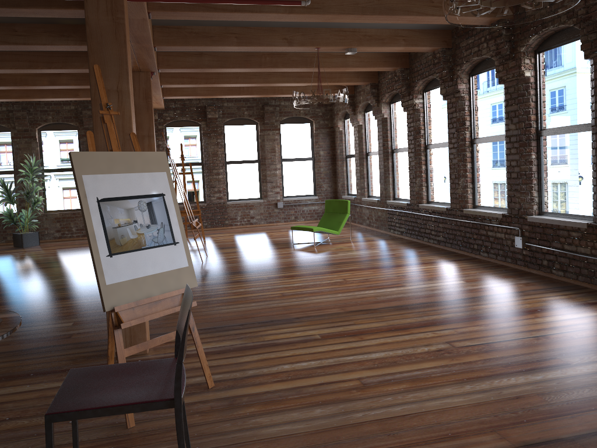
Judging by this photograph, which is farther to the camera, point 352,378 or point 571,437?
point 352,378

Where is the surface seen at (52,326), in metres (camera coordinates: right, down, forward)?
(-2.38, 1.23, 5.00)

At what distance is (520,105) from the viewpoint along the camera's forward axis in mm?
6414

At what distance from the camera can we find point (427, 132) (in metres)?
9.17

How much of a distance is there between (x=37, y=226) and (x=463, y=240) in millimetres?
9507

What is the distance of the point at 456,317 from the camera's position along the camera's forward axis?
466cm

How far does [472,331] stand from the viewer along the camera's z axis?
4251 mm

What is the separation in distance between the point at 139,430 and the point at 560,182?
5.28 metres

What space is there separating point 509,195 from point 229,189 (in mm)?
8206

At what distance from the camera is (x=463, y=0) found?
119 inches

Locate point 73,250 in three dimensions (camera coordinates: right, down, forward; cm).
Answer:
(-460, 103, 1057)

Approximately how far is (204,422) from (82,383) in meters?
1.37

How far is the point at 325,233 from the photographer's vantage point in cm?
972

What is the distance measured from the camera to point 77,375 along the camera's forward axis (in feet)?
5.83

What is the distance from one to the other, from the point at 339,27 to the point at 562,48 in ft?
9.51

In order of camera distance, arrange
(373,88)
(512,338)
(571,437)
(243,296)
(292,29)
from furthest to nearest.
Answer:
(373,88) > (292,29) > (243,296) > (512,338) > (571,437)

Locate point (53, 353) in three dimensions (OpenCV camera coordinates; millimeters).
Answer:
(-2007, 1252, 4227)

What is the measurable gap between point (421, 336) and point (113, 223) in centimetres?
256

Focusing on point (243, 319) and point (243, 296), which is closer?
point (243, 319)

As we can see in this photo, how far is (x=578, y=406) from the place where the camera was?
113 inches

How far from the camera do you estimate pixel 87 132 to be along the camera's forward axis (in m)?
3.17

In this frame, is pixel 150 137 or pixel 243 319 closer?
pixel 243 319

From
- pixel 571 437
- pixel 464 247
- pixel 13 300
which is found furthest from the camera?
pixel 464 247
